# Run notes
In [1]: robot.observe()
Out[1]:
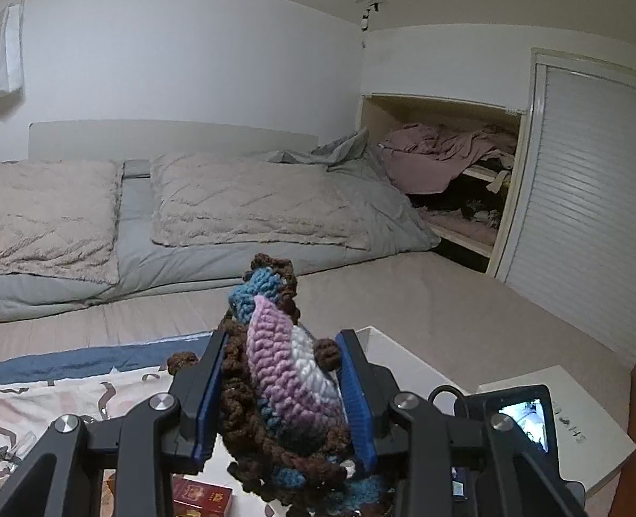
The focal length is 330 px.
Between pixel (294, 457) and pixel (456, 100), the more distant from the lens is pixel (456, 100).
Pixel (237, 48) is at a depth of 101.4 centimeters.
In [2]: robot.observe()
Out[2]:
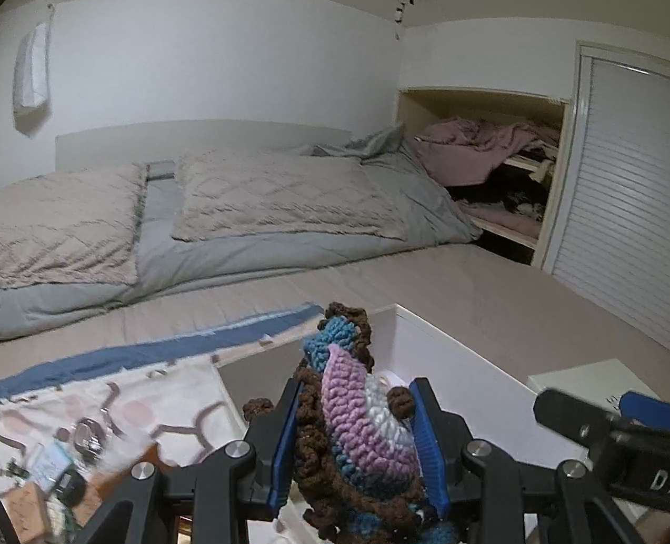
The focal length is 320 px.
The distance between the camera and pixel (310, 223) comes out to 87.3 centimeters.
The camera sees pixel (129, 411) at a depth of 33.5 centimeters.
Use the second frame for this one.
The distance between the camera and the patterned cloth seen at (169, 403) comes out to 36.9 centimeters.
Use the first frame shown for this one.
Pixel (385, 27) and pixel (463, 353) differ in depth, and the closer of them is pixel (463, 353).
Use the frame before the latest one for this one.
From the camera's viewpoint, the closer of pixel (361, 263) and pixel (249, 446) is pixel (249, 446).
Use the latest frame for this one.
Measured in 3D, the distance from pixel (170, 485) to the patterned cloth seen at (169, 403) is 37.5 centimeters.
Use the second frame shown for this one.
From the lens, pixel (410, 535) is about 7.4 centimeters away.
